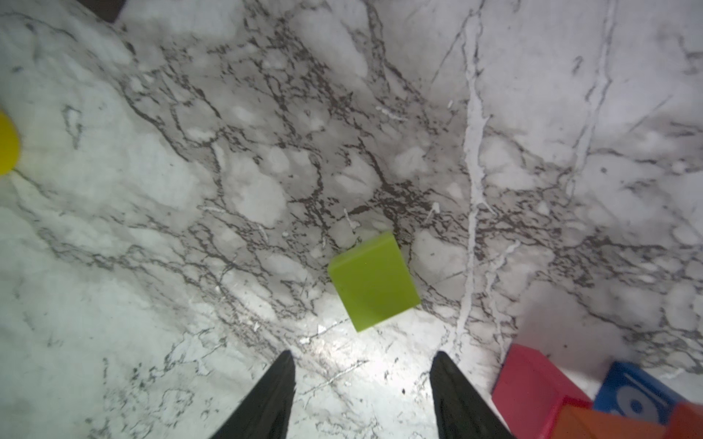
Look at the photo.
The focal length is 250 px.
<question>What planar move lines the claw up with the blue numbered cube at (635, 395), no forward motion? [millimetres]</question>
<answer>125 millimetres to the right; 26 millimetres down</answer>
